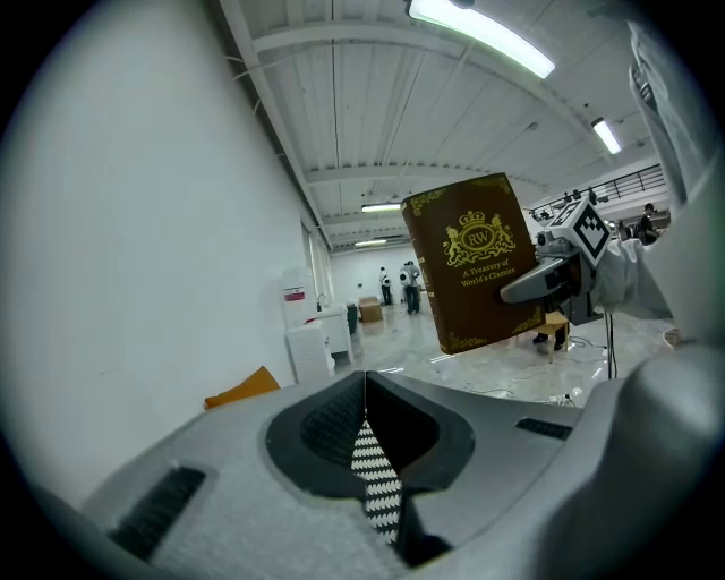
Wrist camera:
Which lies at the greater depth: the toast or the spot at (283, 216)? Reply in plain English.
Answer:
I can't tell, because I don't see any toast.
At which pixel can you see a book, and how far away, in feet?
Answer:
(476, 262), 0.6 ft
